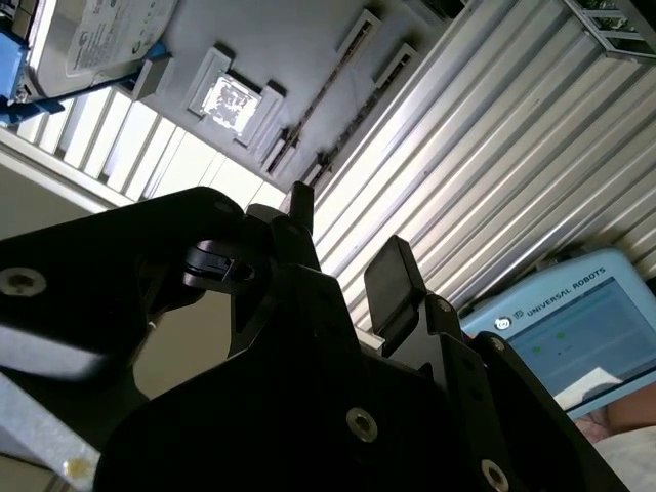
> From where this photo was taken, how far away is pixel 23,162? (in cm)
36.3 centimeters from the camera.
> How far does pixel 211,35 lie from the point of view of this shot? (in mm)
Roughly 302 millimeters.
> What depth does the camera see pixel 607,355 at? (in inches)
The camera is 17.1 inches from pixel 607,355.
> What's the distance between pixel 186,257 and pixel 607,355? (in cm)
About 49.0 centimeters apart.
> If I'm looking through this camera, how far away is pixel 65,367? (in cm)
It's 6.3 centimeters away.
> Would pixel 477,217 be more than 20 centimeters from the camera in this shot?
yes
